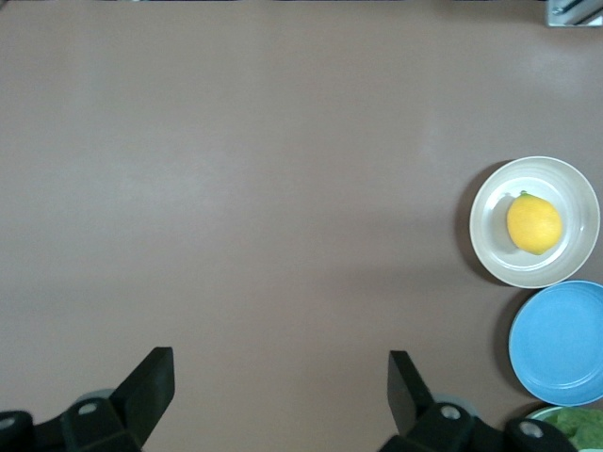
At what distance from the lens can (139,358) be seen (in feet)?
1.831

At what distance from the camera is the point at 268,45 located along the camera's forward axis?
0.533 meters

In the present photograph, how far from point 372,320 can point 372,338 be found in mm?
28

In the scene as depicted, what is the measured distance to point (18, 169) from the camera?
533 mm

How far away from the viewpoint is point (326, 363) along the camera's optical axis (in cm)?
56.7

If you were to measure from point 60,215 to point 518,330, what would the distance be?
0.720 m

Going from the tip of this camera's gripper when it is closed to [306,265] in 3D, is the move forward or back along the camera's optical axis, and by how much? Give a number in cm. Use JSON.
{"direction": "forward", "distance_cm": 39.2}

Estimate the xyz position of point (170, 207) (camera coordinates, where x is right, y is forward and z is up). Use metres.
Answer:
(-0.201, 0.545, 0.034)

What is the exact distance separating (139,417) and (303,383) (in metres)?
0.483

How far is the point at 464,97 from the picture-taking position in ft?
1.795

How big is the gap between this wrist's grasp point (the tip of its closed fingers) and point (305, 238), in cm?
39.3

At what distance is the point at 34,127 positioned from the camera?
0.530 metres

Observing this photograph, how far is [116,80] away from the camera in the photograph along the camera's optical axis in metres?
0.529

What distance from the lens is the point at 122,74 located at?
0.529 metres

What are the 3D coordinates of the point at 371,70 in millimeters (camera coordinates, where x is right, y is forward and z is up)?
(100, 540, 238)

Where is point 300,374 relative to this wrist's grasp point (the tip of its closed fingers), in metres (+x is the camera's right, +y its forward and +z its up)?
(0.003, 0.403, -0.162)

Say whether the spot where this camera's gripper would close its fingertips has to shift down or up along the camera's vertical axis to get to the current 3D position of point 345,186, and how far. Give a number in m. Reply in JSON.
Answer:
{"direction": "up", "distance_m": 0.127}

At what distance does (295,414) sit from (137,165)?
1.485ft

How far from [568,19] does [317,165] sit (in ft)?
1.393

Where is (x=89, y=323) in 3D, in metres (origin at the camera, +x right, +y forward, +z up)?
(-0.327, 0.552, -0.142)

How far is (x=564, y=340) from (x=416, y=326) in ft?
0.773

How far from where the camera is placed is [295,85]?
0.538m
